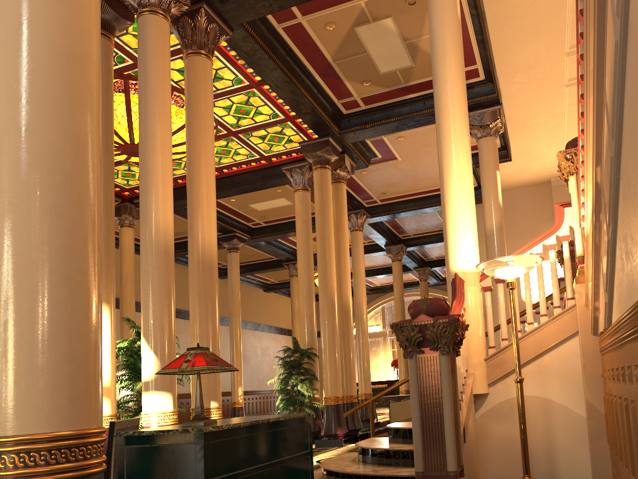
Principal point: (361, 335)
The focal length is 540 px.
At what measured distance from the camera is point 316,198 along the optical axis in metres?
10.5

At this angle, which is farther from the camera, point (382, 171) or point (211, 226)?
point (382, 171)

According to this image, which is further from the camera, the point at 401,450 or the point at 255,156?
the point at 255,156

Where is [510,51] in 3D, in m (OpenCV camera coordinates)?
(2.36, -4.64, 8.83)

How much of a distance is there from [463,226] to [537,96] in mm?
6322

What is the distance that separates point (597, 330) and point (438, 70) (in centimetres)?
319

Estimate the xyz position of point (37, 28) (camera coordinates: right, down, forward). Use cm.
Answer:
(-106, -99, 175)

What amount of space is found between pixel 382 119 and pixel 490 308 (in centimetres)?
602

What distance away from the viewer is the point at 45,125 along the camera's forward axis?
172cm

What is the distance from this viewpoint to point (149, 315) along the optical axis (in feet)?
18.7

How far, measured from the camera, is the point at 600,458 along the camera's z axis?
488 cm

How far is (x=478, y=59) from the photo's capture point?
8.75 meters

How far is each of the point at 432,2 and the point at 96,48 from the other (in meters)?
4.97

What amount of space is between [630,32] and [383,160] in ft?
34.5

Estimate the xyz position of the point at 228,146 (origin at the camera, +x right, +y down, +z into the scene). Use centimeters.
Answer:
(-281, -391, 1120)

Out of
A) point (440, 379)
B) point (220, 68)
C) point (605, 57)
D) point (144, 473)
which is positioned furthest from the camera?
point (220, 68)

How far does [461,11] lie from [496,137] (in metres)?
2.64

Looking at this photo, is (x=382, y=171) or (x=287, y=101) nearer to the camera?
(x=287, y=101)

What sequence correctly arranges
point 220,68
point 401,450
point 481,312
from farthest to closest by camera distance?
point 220,68, point 481,312, point 401,450

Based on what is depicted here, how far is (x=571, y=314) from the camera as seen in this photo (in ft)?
17.0

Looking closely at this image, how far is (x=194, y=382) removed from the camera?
6448 mm

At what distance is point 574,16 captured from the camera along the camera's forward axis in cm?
808

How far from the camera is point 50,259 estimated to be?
1687 millimetres
